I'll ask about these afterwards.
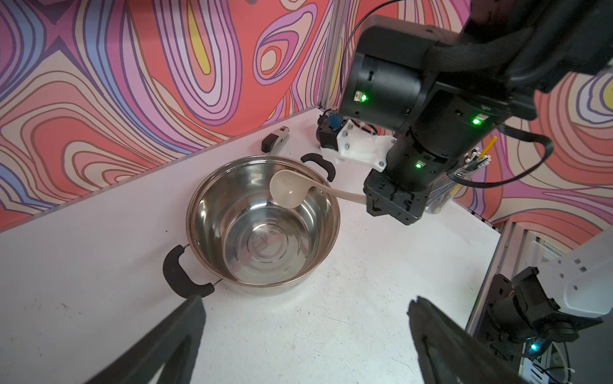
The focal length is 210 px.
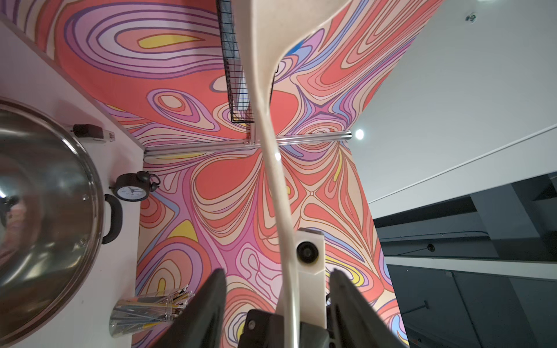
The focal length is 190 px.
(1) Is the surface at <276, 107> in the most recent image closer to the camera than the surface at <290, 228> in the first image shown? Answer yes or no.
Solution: no
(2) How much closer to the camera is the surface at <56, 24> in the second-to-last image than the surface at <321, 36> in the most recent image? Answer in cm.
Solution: 18.5 centimeters
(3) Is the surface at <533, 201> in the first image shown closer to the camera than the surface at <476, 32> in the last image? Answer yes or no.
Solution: yes
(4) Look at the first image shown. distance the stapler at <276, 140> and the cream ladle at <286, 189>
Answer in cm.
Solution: 19.7 centimeters
